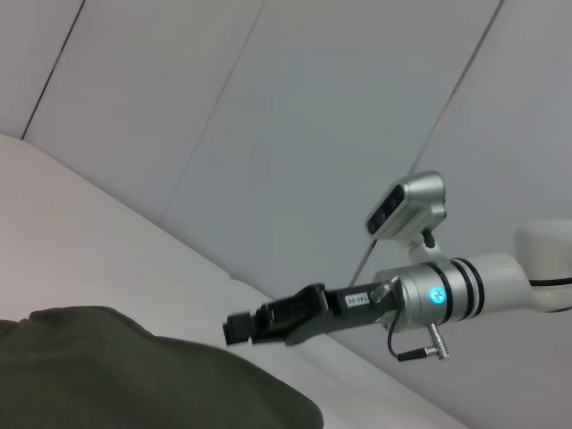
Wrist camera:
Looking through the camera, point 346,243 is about 881 mm away.
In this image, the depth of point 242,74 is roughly 987 mm.
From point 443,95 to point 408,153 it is 101 mm.
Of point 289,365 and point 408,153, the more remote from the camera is point 408,153.
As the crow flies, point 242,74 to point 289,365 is 550 mm.
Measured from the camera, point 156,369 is 470 mm away.
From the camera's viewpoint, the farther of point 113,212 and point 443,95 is point 113,212.
